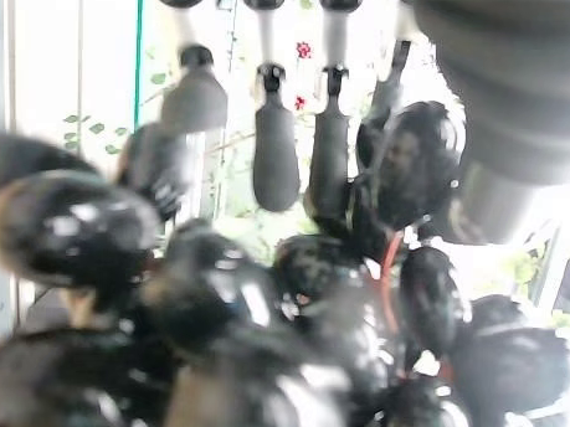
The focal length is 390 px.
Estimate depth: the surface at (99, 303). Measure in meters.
Around 0.092 meters.
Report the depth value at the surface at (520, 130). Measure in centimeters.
About 6.0 centimeters from the camera.
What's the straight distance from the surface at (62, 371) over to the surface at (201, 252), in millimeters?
I get 33 millimeters.
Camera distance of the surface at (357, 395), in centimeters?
Somewhere near 9.6 centimeters.
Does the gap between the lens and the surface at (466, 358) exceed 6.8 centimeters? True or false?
true
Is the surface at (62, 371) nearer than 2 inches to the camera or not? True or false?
false
